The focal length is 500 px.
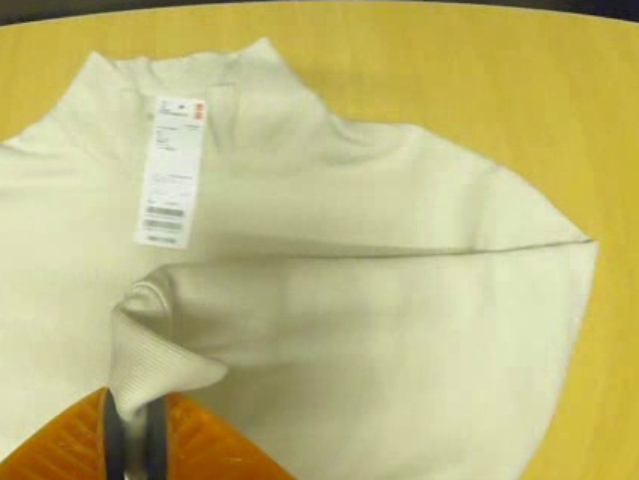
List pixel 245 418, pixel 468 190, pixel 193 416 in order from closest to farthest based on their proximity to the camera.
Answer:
pixel 193 416, pixel 245 418, pixel 468 190

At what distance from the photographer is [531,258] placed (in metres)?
0.347

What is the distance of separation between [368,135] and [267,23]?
5.90 inches

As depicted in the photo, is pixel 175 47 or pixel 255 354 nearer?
pixel 255 354

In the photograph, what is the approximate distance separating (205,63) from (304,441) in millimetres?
320

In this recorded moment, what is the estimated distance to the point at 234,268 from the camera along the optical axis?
1.006 feet

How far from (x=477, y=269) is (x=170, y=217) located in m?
0.219

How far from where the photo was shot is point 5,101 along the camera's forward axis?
335 millimetres

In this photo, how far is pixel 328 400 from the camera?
0.987ft

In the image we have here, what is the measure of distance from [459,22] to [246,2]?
204mm

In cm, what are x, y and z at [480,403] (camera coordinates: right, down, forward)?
(12.4, 13.0, 32.1)

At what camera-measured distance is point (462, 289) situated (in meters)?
0.333

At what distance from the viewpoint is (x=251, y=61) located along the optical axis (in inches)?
14.09

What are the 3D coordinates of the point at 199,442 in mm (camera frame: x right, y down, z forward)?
(-26, 60, 113)

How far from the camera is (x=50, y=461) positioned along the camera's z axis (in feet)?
0.302

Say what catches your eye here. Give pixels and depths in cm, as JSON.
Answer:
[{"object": "cream long-sleeved garment", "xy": [375, 327], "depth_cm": 31.7}]

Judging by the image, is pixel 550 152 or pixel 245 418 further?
pixel 550 152

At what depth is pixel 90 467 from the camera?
0.093 metres
